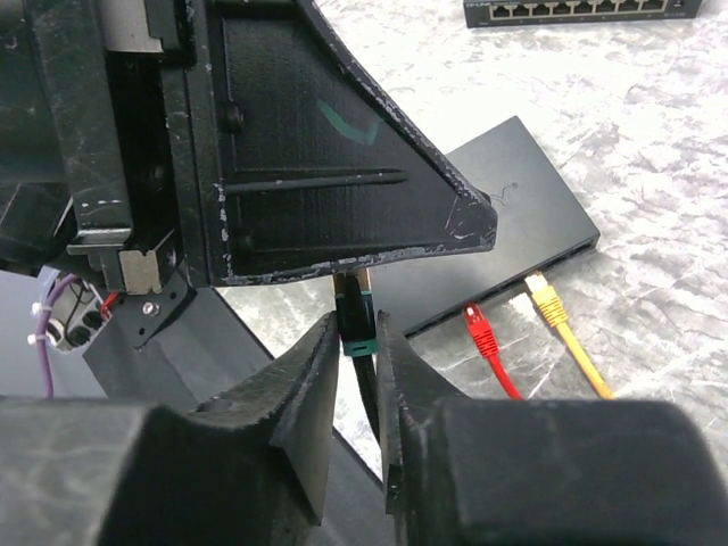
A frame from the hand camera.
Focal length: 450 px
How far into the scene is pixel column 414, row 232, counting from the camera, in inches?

approx. 5.0 inches

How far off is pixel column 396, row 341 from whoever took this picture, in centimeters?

approx. 11.6 centimeters

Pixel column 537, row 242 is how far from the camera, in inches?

approx. 10.6 inches

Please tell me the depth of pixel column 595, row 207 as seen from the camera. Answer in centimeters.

approx. 28.9 centimeters

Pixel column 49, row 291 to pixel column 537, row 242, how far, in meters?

approx. 0.443 meters

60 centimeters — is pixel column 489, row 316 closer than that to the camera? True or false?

true

